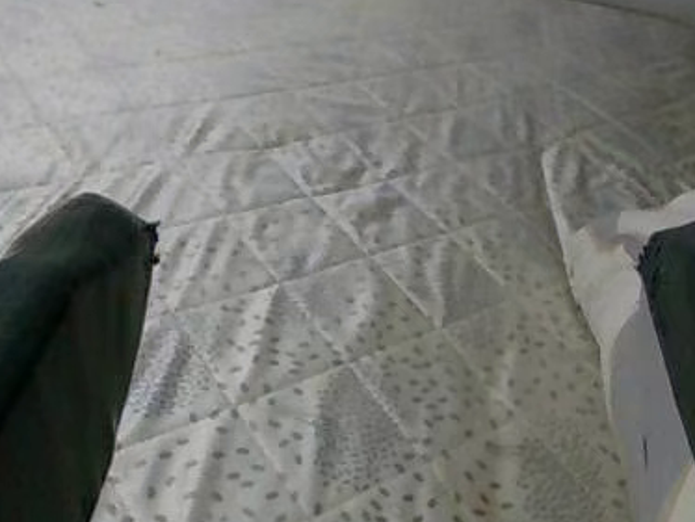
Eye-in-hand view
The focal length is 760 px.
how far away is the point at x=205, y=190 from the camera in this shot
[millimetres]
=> Its depth is about 704 millimetres.
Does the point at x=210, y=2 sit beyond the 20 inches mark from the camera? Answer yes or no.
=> yes
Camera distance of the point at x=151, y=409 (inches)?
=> About 20.5 inches from the camera.
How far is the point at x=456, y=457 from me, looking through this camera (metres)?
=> Roughly 0.543 metres.
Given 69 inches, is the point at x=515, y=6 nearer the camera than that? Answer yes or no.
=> yes
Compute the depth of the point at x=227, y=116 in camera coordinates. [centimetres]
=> It's roughly 80.5 centimetres from the lens.
